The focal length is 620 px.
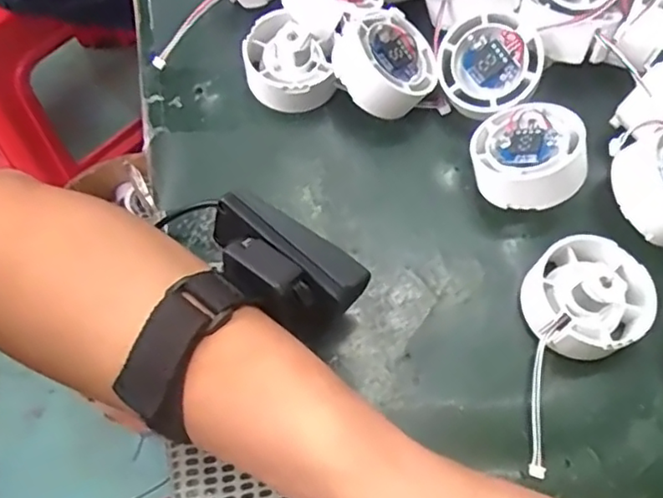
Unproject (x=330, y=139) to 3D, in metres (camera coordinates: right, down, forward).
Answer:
(-0.001, -0.062, 0.352)

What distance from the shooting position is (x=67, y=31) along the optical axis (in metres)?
0.834

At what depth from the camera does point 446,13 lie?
13.76 inches

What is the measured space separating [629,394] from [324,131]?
0.205 m

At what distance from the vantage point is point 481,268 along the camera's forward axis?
32.0 centimetres

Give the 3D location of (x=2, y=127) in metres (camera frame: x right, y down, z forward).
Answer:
(-0.516, -0.190, 0.958)

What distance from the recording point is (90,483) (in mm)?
1024

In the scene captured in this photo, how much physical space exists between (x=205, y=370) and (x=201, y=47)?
0.230 metres

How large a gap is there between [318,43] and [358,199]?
0.306 ft

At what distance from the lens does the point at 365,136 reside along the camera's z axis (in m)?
0.350

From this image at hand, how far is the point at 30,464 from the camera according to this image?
3.341ft

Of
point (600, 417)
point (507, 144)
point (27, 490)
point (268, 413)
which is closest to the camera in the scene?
point (268, 413)

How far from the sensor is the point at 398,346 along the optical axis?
30.4 cm

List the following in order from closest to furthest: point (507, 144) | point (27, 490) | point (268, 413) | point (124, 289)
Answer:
point (268, 413)
point (124, 289)
point (507, 144)
point (27, 490)

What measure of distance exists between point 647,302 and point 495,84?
135 mm

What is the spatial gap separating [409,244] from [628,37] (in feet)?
0.532

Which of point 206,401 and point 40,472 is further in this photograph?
point 40,472

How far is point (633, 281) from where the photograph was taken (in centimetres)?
30.2

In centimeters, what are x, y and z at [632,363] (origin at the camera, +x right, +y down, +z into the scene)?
(14.1, 5.4, 29.7)

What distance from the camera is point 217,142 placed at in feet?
1.160

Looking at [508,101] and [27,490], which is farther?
[27,490]

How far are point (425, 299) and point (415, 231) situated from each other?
3.8 cm
